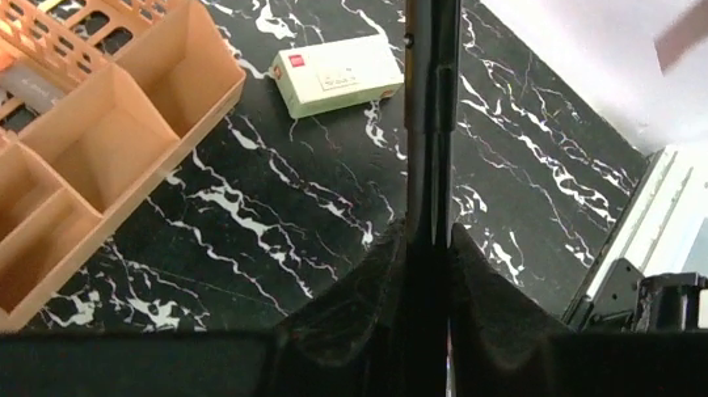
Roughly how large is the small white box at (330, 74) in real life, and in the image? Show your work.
Real size: about 11.6 cm
Edges: (278, 87), (394, 60)
Apparent size = sqrt((394 - 278)^2 + (87 - 60)^2) = 119 px
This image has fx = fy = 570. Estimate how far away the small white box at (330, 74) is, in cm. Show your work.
Distance = focal length * real size / apparent size = 570 * 11.6 / 119 = 55.6 cm
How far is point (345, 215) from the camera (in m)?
0.519
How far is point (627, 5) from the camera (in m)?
0.629
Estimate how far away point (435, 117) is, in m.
0.101
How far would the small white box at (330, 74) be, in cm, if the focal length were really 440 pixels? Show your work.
Distance = focal length * real size / apparent size = 440 * 11.6 / 119 = 42.9 cm
